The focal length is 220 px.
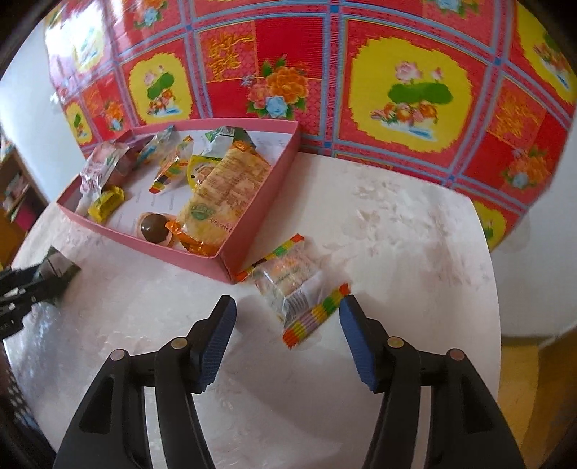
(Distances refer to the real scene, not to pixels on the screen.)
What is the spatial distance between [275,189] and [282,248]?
0.055 meters

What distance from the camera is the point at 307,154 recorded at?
0.223 meters

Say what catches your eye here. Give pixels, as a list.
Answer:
- clear rainbow-edged packet [299,289]

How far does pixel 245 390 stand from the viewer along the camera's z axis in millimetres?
98

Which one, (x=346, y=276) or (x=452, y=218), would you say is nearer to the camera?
(x=346, y=276)

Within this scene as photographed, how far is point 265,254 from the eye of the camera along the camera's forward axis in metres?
0.149

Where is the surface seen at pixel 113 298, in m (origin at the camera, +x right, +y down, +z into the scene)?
(-0.136, 0.044, 0.128)

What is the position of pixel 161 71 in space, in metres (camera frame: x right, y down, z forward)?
(-0.156, -0.208, 0.177)

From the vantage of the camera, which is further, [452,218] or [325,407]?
[452,218]

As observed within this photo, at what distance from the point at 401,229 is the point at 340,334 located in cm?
9.4

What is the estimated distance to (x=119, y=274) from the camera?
0.140m

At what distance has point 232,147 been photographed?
6.83 inches

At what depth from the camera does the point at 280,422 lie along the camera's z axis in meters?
0.087

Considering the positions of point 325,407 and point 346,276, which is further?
point 346,276

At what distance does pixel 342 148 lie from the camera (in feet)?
0.711

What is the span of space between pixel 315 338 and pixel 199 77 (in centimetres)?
27.2

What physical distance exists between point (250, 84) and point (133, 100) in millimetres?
195

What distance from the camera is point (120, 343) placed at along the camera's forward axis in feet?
0.354
